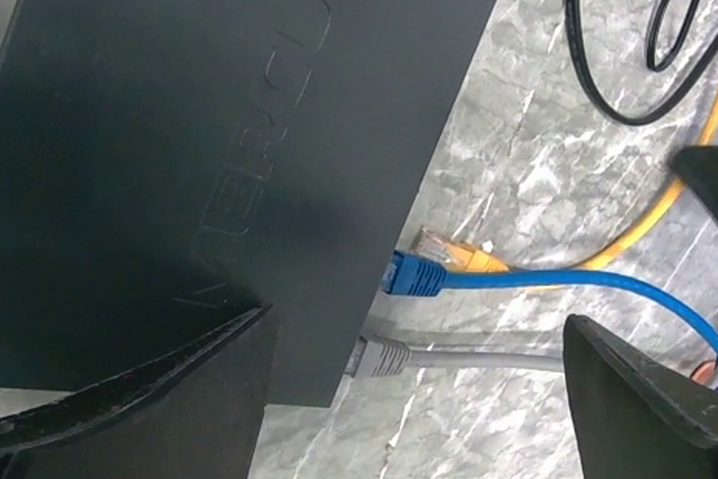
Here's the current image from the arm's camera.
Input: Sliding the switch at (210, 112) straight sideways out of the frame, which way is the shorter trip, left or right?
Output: left
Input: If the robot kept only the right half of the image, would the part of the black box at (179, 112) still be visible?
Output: no
